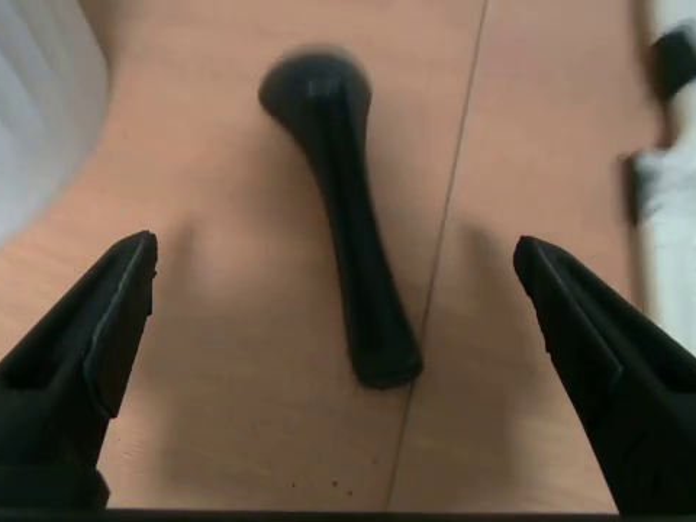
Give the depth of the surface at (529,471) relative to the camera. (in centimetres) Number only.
15.0
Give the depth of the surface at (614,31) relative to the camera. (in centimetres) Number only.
25.2
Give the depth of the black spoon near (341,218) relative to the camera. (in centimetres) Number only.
17.7
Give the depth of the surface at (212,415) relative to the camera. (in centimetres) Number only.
15.0
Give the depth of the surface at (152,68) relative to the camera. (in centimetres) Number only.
21.7
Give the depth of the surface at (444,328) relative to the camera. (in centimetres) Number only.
17.1
